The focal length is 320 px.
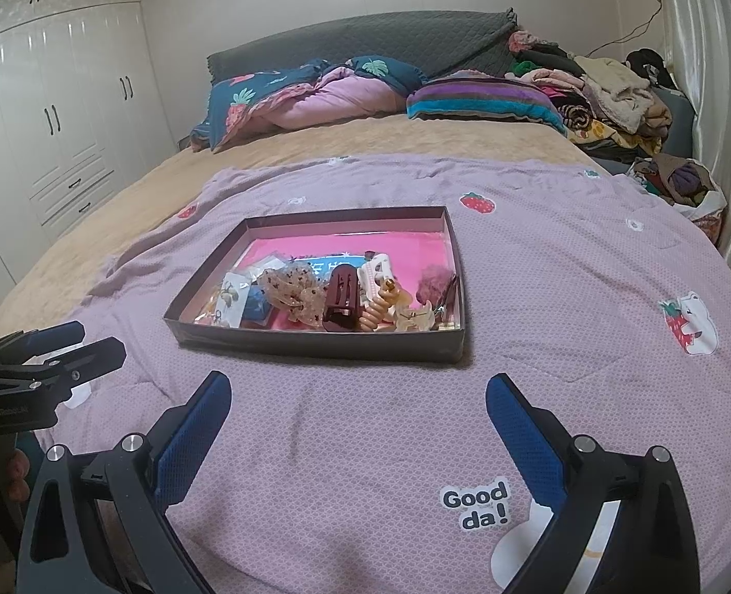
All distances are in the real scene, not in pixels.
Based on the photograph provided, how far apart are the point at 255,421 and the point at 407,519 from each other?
143 millimetres

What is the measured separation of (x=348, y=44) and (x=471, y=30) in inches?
31.34

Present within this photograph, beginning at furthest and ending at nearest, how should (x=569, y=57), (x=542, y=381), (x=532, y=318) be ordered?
(x=569, y=57)
(x=532, y=318)
(x=542, y=381)

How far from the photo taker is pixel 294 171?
0.677 m

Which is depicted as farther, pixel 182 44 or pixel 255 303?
pixel 182 44

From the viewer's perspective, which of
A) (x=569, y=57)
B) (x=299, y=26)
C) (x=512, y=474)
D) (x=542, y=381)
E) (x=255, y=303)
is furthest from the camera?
(x=299, y=26)

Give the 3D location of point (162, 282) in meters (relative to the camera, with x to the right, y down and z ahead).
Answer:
(-0.312, -0.021, 0.417)

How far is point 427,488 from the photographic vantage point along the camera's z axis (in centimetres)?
18.5

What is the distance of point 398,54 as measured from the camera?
155.3cm

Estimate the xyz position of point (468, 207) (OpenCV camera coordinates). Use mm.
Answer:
(158, -136, 455)

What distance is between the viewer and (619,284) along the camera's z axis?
0.283 m

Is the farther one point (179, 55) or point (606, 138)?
point (179, 55)

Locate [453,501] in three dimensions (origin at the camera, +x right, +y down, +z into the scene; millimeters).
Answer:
(59, 137, 174)

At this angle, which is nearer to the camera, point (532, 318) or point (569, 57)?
point (532, 318)

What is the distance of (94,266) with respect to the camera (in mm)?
548

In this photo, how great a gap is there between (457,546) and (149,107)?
10.535 feet

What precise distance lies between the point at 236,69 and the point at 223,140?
110.2 centimetres

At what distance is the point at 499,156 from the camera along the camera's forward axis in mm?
664

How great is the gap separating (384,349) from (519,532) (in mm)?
180

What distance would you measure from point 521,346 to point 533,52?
1867 mm

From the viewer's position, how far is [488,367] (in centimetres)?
24.8

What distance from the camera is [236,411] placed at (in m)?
0.246

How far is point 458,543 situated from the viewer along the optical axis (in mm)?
152
